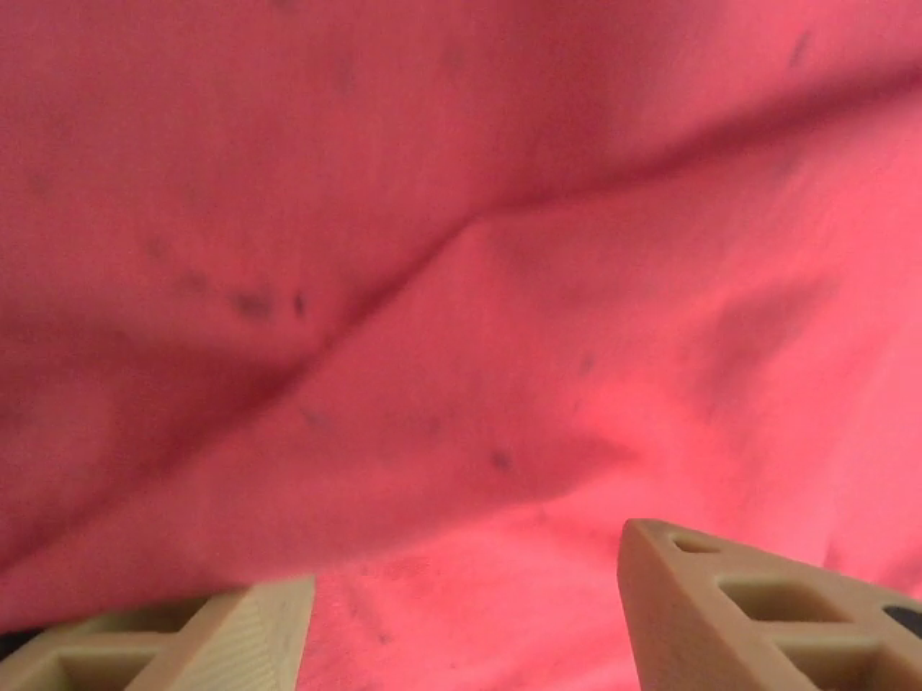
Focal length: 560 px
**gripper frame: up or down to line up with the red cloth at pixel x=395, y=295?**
up

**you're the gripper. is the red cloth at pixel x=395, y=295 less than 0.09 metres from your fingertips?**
yes

